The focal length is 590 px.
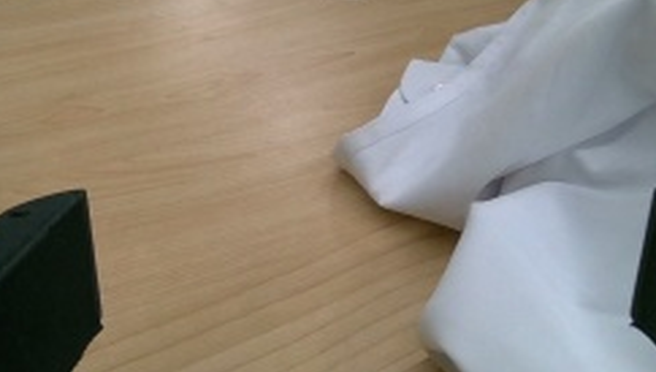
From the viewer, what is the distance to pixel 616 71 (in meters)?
0.221

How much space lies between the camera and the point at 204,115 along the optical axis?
33.0 centimetres

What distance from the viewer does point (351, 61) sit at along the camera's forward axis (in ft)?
1.295

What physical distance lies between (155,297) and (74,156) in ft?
0.337

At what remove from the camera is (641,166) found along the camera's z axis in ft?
0.723

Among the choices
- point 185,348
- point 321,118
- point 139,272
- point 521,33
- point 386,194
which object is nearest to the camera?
point 185,348

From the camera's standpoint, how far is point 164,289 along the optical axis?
9.20 inches

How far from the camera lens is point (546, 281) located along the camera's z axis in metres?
0.194

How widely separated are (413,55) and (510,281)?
255mm

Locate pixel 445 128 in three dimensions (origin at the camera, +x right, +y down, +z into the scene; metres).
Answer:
(0.055, -0.027, 0.281)

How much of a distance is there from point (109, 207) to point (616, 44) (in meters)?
0.219

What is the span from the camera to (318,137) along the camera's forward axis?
324 mm

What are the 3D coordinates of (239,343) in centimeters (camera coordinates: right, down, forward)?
(-3.3, 5.9, 21.9)

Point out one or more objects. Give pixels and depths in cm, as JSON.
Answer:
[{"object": "white cloth", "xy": [622, 207], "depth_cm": 21.5}]

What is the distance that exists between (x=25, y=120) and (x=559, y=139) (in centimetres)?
26.4

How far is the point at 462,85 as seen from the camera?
0.304 m

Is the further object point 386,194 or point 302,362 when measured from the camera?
point 386,194

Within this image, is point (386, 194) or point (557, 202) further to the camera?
point (386, 194)
